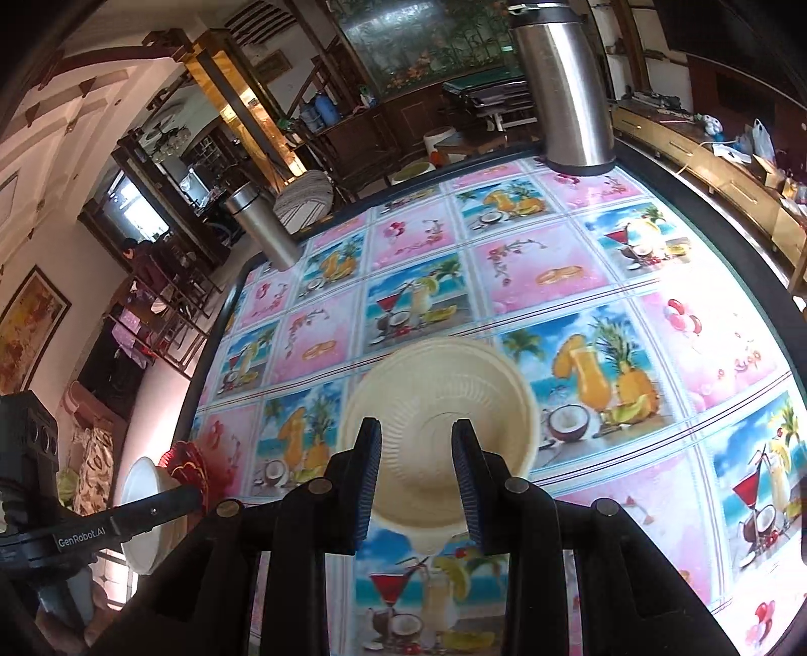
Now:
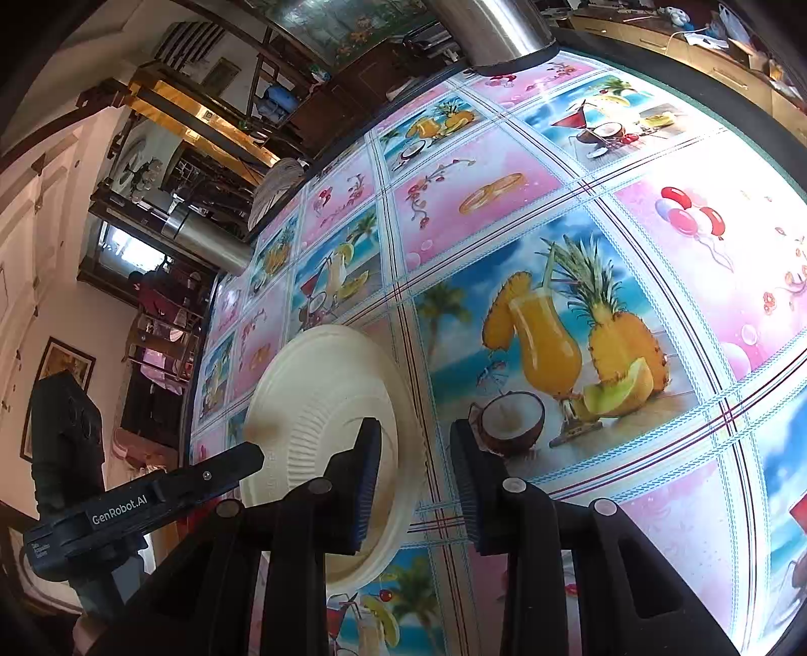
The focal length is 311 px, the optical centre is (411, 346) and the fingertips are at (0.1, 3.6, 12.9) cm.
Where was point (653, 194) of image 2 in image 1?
[663, 302]
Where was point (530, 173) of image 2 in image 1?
[587, 269]
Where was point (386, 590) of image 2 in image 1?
[462, 548]
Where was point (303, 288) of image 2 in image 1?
[380, 302]
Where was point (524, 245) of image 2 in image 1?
[581, 318]
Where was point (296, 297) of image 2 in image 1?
[372, 308]
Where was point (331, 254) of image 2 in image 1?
[412, 281]
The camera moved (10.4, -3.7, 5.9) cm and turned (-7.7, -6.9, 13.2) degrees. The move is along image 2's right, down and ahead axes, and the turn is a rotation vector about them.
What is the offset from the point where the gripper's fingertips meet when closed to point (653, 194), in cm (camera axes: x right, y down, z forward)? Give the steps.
In image 1: (663, 302)
Lens distortion: too large to triangulate
Estimated depth ≈ 12.4 cm
Right of the camera ≈ 14.2 cm
Down from the camera ≈ -9.0 cm
From the fingertips = (right, down, depth) - fingertips = (14.2, -9.0, 12.4) - (0.1, 3.6, 12.9) = (14.1, -12.6, -0.5) cm
Between the fingers? no
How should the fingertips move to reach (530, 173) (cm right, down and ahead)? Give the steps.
In image 1: (587, 269)
Lens distortion: too large to triangulate
Estimated depth ≈ 18.4 cm
Right of the camera ≈ 8.5 cm
Down from the camera ≈ -12.3 cm
From the fingertips = (right, down, depth) - fingertips = (8.5, -12.3, 18.4) - (0.1, 3.6, 12.9) = (8.4, -15.9, 5.5) cm
Between the fingers? no
